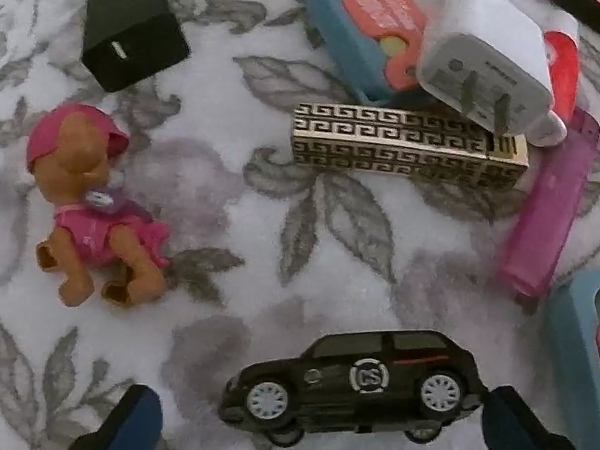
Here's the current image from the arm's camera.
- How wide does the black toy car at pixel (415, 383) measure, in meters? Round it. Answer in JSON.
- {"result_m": 0.03}
